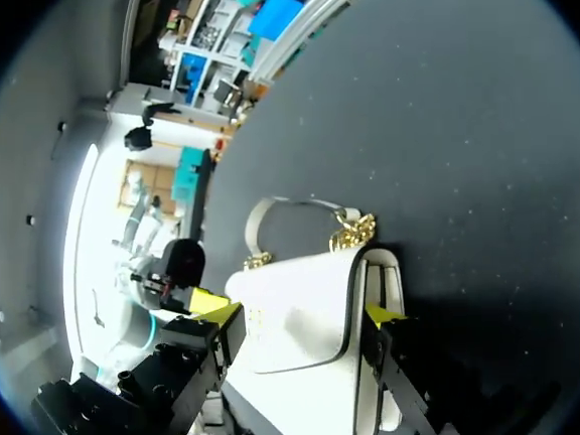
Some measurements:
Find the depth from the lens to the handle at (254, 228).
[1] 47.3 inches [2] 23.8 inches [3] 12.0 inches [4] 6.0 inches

3

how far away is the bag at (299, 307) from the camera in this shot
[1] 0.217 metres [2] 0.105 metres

2

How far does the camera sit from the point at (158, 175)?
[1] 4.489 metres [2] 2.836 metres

2

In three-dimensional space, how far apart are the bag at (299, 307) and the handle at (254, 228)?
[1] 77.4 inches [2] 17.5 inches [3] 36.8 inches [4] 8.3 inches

4

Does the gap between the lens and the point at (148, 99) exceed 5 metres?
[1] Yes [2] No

2

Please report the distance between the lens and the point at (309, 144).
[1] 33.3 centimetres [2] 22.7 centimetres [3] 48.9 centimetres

2

